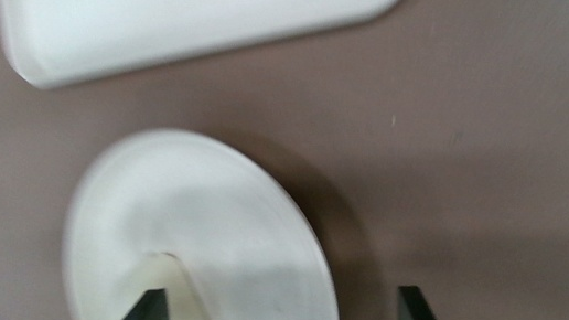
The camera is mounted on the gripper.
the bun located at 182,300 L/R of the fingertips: left
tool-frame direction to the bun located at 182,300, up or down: down
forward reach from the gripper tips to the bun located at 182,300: 9.2 centimetres
